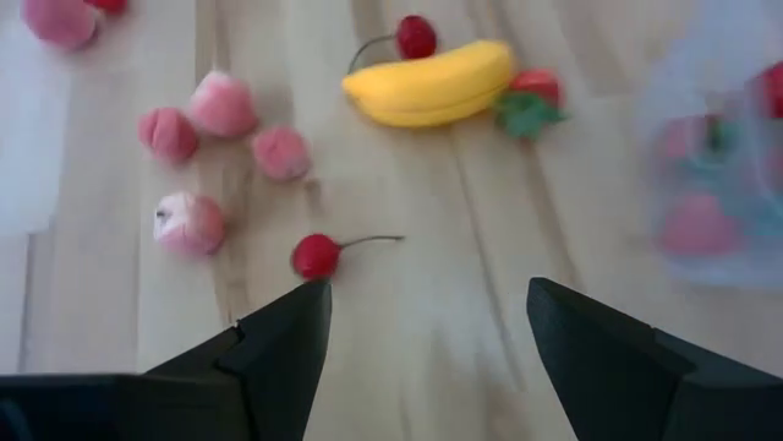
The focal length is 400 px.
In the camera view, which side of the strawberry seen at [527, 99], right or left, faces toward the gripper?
left
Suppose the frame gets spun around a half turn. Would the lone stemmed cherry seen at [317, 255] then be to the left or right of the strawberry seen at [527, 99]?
right
